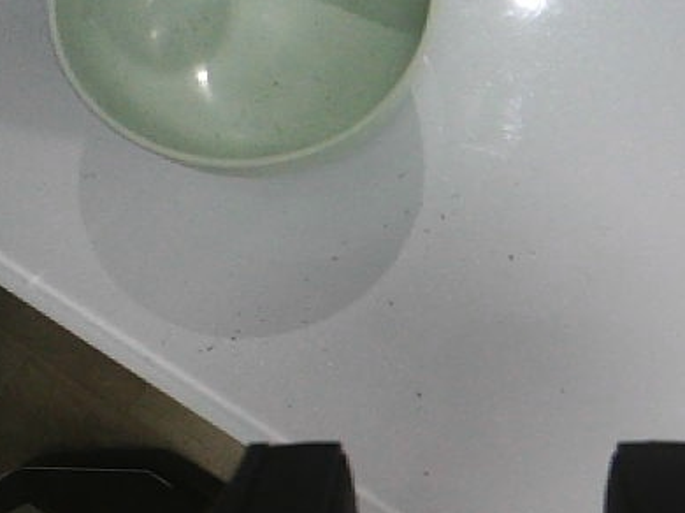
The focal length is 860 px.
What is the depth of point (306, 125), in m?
0.35
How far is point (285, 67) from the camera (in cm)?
35.6
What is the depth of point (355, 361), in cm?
33.0
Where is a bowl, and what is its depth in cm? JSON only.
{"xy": [237, 14], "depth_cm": 35.8}
